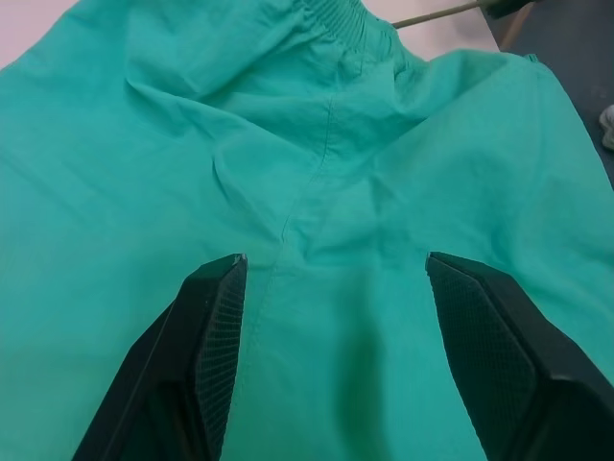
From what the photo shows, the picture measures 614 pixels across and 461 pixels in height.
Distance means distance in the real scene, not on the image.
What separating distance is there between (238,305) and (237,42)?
128mm

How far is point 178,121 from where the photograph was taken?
17.3 cm

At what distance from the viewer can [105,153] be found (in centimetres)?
16.5

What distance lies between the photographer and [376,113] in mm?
162

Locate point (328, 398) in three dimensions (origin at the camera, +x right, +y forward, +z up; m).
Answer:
(0.006, 0.117, -0.052)

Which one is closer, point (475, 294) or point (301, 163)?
point (475, 294)

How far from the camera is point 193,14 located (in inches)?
6.72

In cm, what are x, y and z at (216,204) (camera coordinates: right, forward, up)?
(-3.6, 14.8, 1.1)

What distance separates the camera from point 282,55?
0.567 ft

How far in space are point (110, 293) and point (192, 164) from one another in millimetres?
62

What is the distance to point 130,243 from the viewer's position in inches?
5.58

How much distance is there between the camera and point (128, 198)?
151 millimetres

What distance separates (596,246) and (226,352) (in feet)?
0.46

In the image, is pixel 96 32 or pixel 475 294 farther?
pixel 96 32

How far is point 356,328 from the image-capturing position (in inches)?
5.10

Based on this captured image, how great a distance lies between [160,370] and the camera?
0.06m

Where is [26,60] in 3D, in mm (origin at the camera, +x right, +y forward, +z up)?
(-127, 165, 77)

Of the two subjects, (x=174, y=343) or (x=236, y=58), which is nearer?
(x=174, y=343)

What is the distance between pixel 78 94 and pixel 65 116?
12 millimetres

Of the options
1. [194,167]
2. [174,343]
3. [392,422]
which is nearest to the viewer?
[174,343]

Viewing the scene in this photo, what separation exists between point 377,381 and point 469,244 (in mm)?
63

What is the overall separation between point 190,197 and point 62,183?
0.178 feet

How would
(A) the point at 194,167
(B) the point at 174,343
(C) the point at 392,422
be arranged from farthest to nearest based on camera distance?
(A) the point at 194,167, (C) the point at 392,422, (B) the point at 174,343
